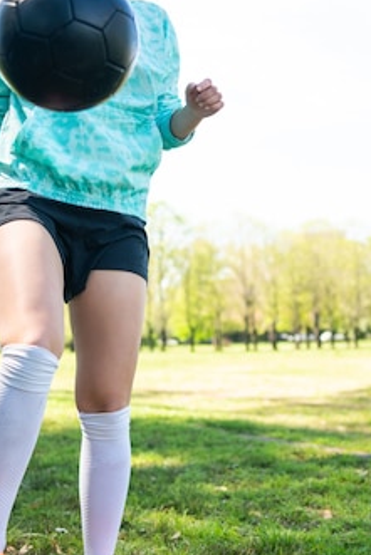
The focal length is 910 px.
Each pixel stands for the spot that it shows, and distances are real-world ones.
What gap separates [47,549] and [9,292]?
5.70 ft

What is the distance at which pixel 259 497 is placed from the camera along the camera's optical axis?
5773mm

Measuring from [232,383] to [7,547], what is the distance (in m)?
18.5

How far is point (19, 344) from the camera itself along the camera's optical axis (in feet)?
9.76

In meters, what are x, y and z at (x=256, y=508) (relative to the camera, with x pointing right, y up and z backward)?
(0.41, -1.33, -5.41)

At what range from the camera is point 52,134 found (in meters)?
3.16

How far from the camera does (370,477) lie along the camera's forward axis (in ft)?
22.0

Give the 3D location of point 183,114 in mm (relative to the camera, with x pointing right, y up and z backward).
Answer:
(-6, 604, -3347)

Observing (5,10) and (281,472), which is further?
(281,472)

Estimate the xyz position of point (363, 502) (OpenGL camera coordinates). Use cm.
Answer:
(107, -135, -565)

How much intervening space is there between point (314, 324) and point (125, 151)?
58.9m

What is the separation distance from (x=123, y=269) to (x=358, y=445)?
20.1 ft

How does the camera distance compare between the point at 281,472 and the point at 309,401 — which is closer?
the point at 281,472

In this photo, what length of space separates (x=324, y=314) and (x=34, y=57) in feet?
195

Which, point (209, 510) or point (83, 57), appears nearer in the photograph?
point (83, 57)

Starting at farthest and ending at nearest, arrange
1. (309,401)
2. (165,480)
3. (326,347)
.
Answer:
(326,347) > (309,401) > (165,480)

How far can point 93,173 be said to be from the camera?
3.16 metres

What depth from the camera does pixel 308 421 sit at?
11.9 m

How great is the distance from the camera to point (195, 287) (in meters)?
59.4

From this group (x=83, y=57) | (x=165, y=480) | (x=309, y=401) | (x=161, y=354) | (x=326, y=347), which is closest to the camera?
(x=83, y=57)

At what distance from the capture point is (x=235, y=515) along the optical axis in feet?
16.9

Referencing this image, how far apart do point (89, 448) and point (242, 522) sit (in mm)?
1896

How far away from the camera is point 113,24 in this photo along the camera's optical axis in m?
2.89
